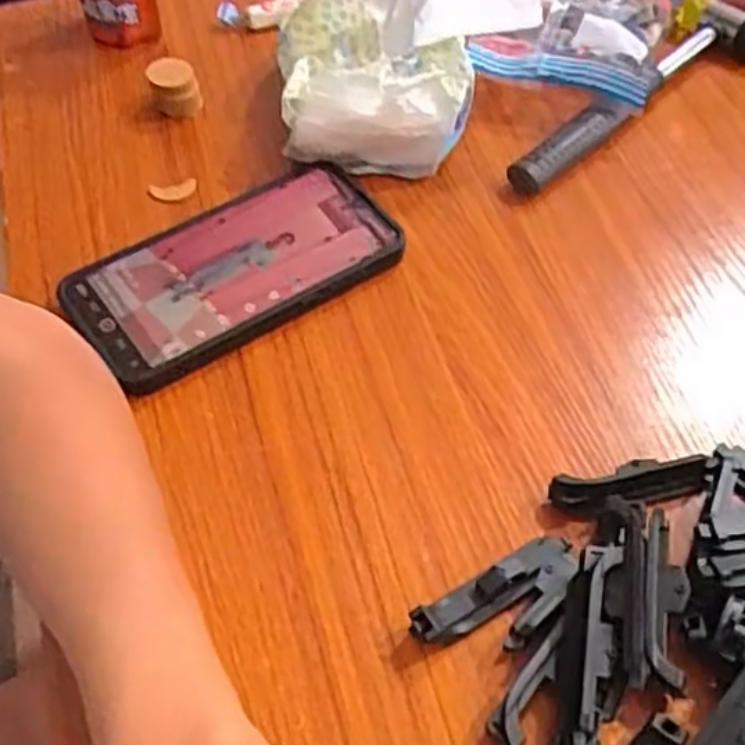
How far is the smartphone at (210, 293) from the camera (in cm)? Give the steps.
Opposite edges: (89, 344), (374, 202)
Physical size parallel to the image plane ≈ 16.4 cm
Size in pixels = √((374 - 89)² + (344 - 202)²) = 318 px
Focal length ≈ 850 px
Depth = focal length · physical size / size in pixels = 850 · 16.4 / 318 = 43.8 cm
